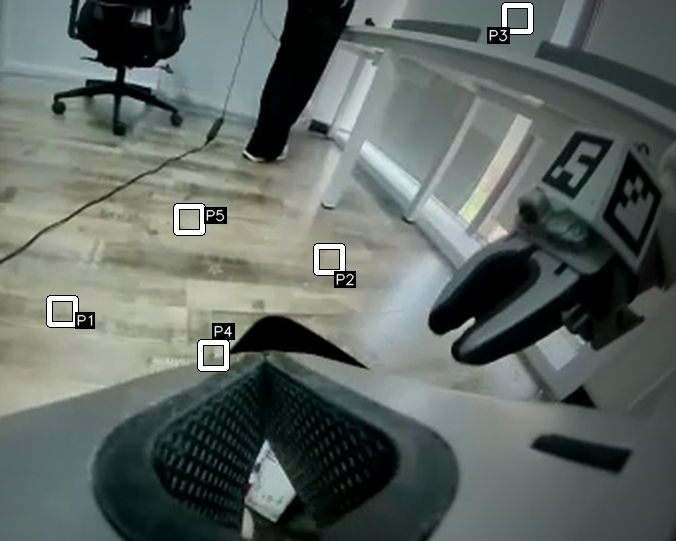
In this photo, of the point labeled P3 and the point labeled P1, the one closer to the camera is the point labeled P1.
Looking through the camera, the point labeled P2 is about 103.9 centimeters away.
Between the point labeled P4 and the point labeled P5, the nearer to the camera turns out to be the point labeled P4.
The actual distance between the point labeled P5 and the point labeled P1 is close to 48.1 centimeters.
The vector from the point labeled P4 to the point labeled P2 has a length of 55.0 centimeters.
